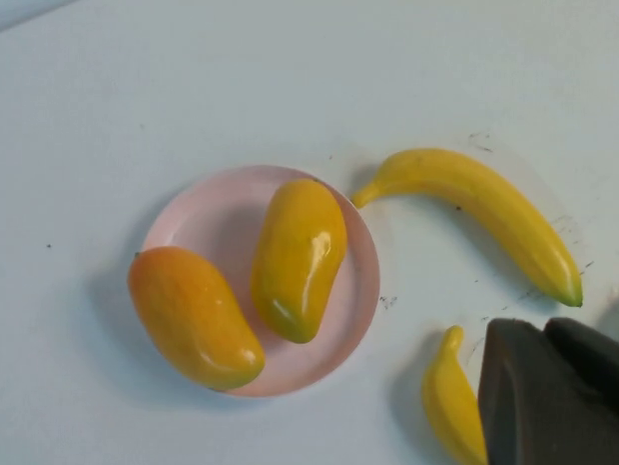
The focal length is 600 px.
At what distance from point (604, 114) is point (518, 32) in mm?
105

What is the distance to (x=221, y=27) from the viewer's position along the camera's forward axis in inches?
22.32

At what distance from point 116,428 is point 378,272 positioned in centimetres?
22.1

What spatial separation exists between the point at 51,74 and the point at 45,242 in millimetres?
170

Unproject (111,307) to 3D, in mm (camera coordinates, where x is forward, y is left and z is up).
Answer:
(466, 153, -58)

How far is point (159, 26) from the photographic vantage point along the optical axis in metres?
0.574

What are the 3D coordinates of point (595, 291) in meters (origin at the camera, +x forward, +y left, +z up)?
(0.444, -0.208, -0.043)

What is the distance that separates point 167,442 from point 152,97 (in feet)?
0.968

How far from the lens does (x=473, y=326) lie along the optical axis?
1.464ft

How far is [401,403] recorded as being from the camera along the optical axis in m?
0.430

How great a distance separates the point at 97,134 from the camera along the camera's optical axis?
1.740 ft

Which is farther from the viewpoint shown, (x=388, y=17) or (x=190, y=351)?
(x=388, y=17)

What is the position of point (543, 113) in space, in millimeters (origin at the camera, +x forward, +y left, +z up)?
(504, -193, 98)

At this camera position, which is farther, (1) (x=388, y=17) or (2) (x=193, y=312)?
(1) (x=388, y=17)

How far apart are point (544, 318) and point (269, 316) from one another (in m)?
0.202

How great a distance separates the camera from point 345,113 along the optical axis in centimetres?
51.8

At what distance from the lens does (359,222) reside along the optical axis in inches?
18.70

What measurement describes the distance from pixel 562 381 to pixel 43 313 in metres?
0.454

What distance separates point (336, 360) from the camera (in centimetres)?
44.6

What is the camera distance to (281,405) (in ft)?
1.417
